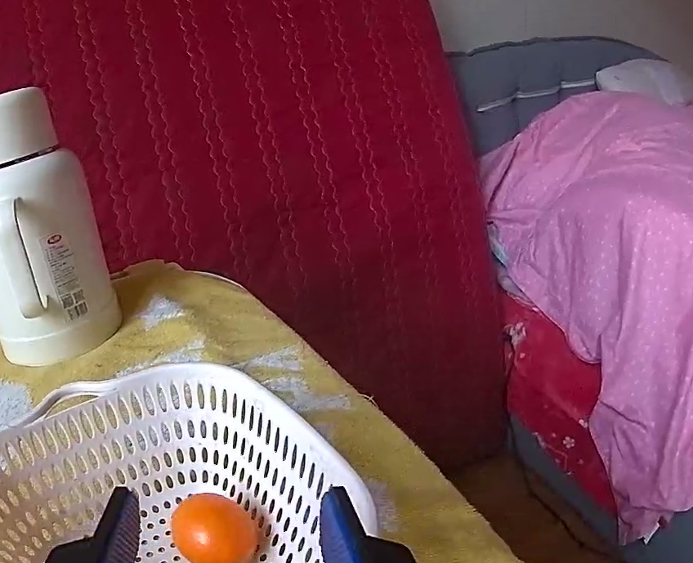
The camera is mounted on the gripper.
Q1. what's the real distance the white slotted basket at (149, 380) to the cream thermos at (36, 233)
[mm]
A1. 207 millimetres.

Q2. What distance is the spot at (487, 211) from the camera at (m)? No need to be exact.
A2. 1.30 metres.

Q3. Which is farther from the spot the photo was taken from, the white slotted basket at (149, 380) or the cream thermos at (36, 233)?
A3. The cream thermos.

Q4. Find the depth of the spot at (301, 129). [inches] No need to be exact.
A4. 39 inches.

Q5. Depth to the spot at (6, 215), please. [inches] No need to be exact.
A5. 12 inches.

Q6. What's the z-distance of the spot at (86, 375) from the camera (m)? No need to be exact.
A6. 0.35 metres.

